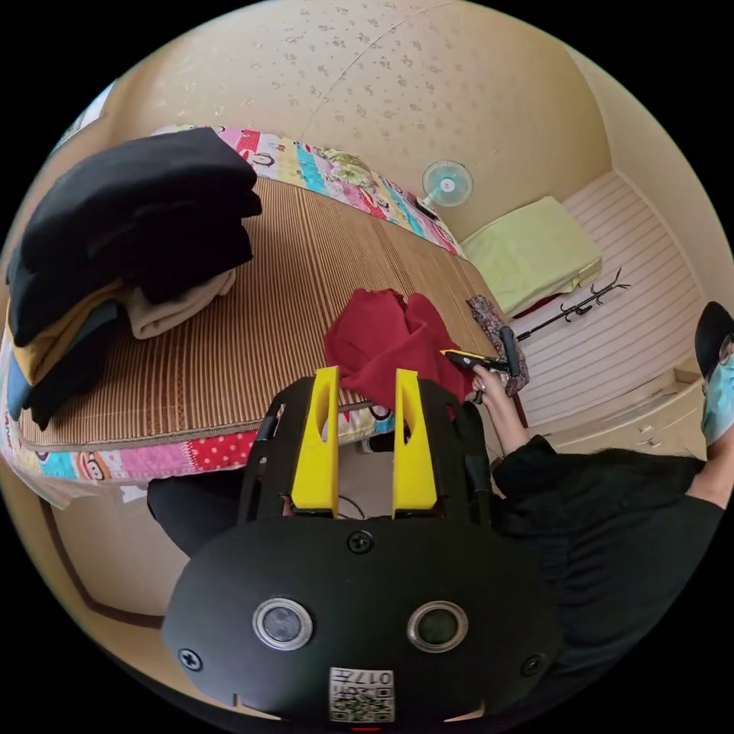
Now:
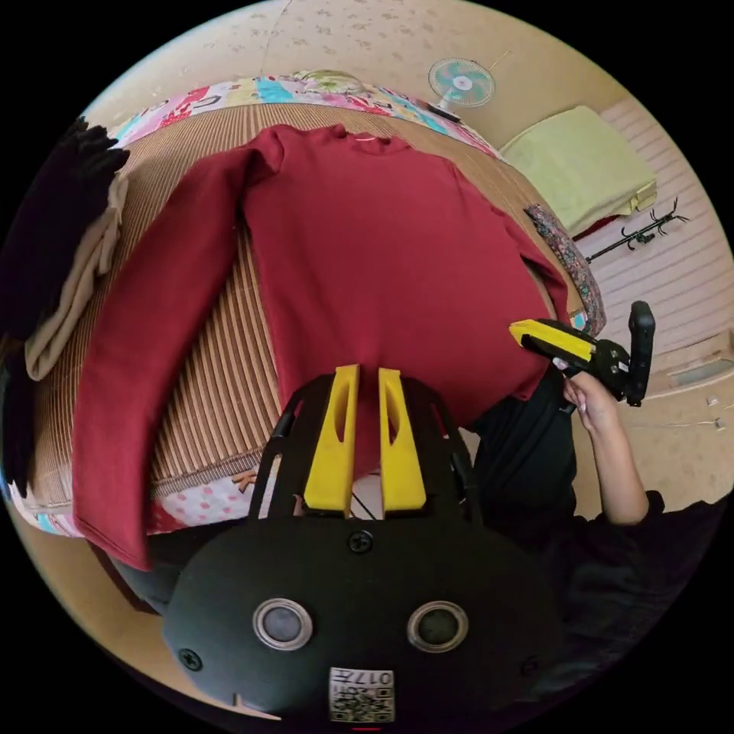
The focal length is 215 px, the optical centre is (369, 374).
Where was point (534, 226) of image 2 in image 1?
[471, 313]
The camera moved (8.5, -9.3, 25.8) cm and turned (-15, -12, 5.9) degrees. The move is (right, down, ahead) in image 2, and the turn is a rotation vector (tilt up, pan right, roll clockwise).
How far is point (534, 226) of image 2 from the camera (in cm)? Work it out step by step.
In image 1: (471, 313)
Lens distortion: too large to triangulate
Depth ≈ 51.0 cm
